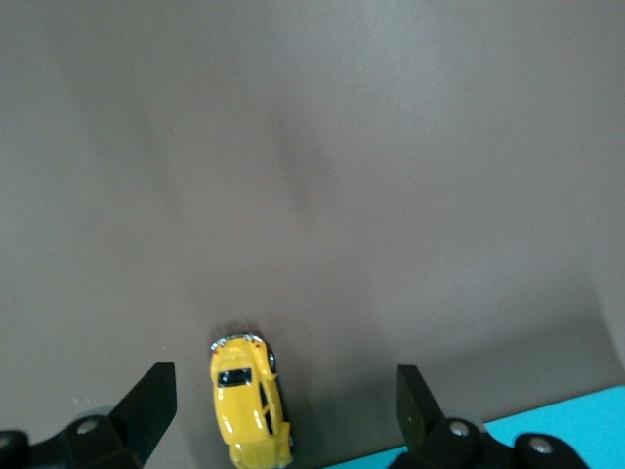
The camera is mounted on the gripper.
The car at 250,403 lies ahead of the gripper tips, along the gripper axis, by 96 millimeters.
Taken left-right from the claw, the bin at 576,415 is located 203 millimeters to the right.
The end-effector-frame vertical offset from the gripper line to the car at 250,403 comes out to 70 millimeters down.
From where the picture was taken, the bin at 576,415 is about 273 millimeters away.
The side offset from the fingertips to the car at 250,403 works out to 34 millimeters to the left.
